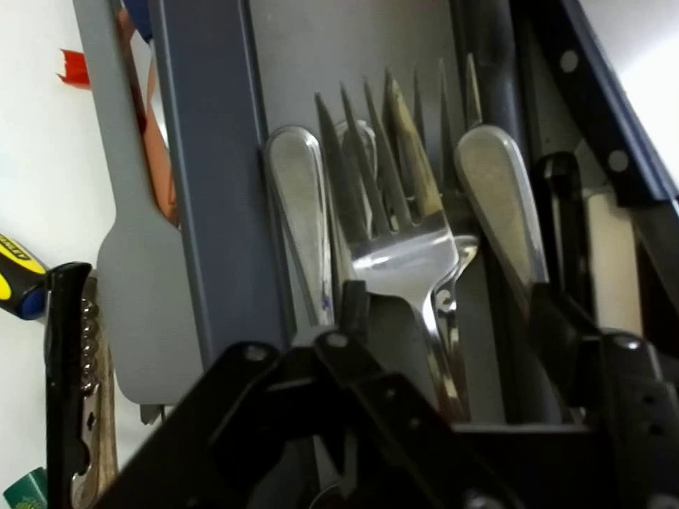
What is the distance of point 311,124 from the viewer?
0.218m

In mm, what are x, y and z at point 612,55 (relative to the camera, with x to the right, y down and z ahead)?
(92, -67, 172)

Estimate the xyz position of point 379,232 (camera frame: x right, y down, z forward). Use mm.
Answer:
(16, -9, 207)

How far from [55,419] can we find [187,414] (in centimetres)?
18.8

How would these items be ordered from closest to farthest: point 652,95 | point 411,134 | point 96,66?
1. point 652,95
2. point 411,134
3. point 96,66

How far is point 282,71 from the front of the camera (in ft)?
0.722

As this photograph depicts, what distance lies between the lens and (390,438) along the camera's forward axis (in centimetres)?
8.4

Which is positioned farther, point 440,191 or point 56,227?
point 56,227

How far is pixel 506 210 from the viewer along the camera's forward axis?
0.188 m

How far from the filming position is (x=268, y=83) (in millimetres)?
222

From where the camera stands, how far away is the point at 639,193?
6.56 inches

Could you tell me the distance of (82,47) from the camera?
246mm

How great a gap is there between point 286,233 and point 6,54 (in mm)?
187

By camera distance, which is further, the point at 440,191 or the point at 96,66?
the point at 96,66

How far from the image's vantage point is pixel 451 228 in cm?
20.1

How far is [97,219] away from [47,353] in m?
0.068

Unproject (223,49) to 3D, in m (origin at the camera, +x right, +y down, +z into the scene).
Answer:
(-0.047, -0.083, 0.212)

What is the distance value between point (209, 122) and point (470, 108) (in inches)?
3.98

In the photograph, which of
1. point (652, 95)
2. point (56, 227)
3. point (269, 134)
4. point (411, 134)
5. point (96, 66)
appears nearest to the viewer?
point (652, 95)

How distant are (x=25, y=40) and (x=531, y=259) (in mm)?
271

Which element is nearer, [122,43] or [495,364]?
[495,364]

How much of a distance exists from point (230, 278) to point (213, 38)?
0.096m

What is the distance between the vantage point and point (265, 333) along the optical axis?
0.216m
